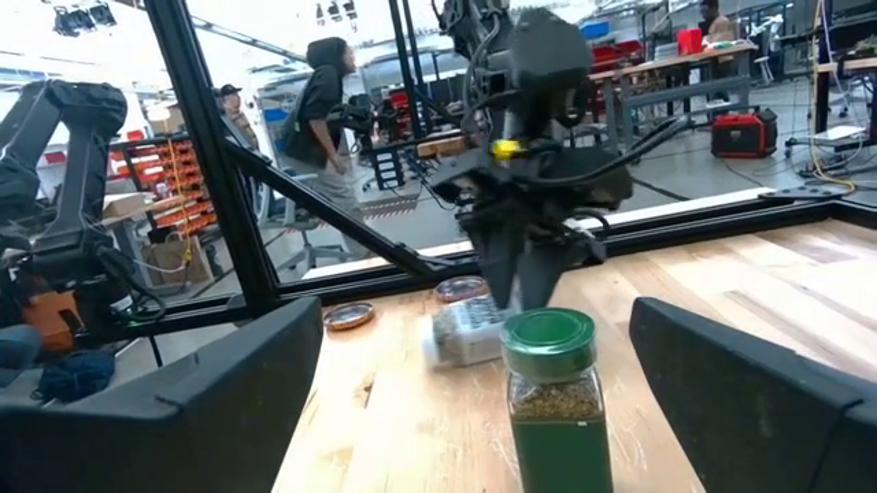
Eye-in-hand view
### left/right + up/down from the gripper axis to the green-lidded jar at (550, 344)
right by 4.0 cm / down by 5.4 cm

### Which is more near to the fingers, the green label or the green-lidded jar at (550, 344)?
green-lidded jar

